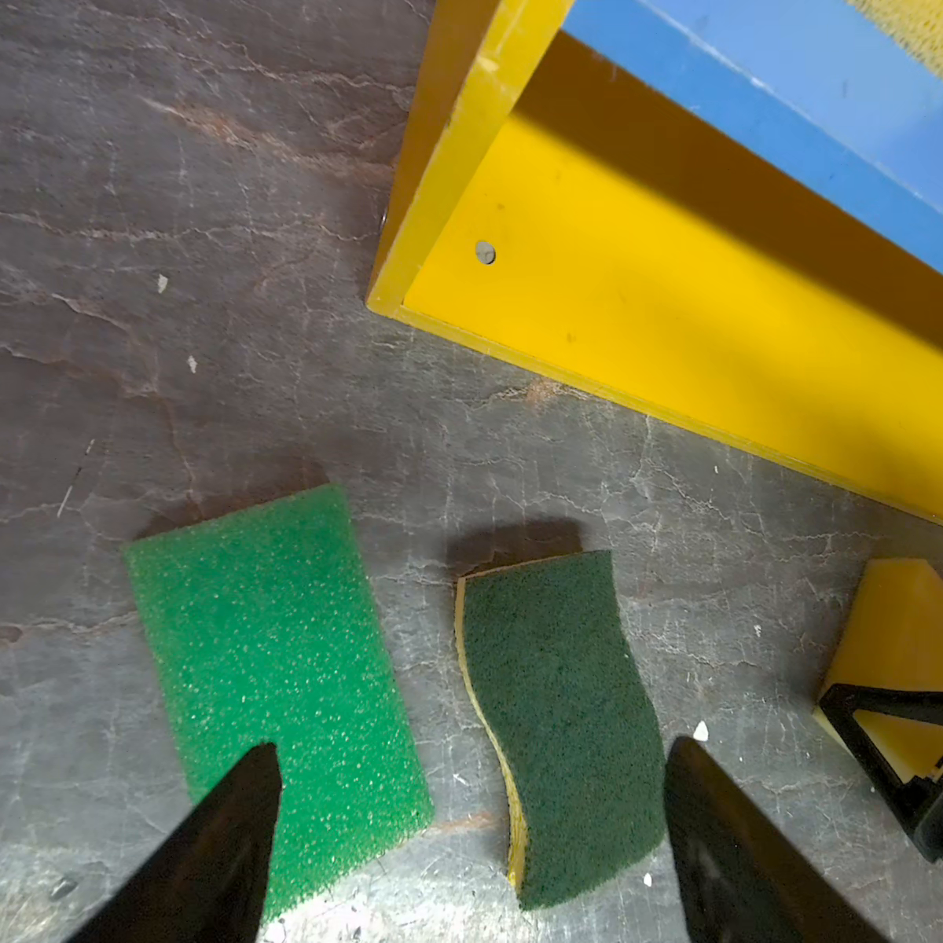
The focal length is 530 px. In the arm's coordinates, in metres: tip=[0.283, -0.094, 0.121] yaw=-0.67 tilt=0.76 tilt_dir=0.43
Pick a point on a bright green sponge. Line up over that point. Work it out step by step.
Bright green sponge: pixel (279, 678)
Going straight down, the gripper lands at: (366, 680)
Error right in the image ≈ -0.027 m
Error up in the image ≈ 0.002 m
Image right, in the arm's axes = (cos(yaw), sin(yaw)) = (cos(-0.67), sin(-0.67)) = (0.784, -0.621)
Image up, in the arm's axes = (-sin(yaw), cos(yaw)) = (0.621, 0.784)
Move = error right × image right + error up × image up = -0.027 × (0.784, -0.621) + 0.002 × (0.621, 0.784) = (-0.020, 0.018) m
Target = tip + move = (0.283, -0.094) + (-0.020, 0.018) = (0.263, -0.076) m
Length of the move = √((-0.020)² + 0.018²) = 0.027 m
Lined up to begin with (within 0.02 m)? 0.027 ≥ 0.02, so no
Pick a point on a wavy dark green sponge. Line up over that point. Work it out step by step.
Wavy dark green sponge: pixel (564, 718)
Going straight down, the gripper lands at: (366, 680)
Error right in the image ≈ 0.073 m
Error up in the image ≈ -0.017 m
Image right, in the arm's axes = (cos(yaw), sin(yaw)) = (cos(-0.67), sin(-0.67)) = (0.784, -0.621)
Image up, in the arm's axes = (-sin(yaw), cos(yaw)) = (0.621, 0.784)
Move = error right × image right + error up × image up = 0.073 × (0.784, -0.621) + (-0.017) × (0.621, 0.784) = (0.047, -0.059) m
Target = tip + move = (0.283, -0.094) + (0.047, -0.059) = (0.330, -0.153) m
Length of the move = √(0.047² + (-0.059)²) = 0.075 m
Lined up to begin with (within 0.02 m)? 0.075 ≥ 0.02, so no
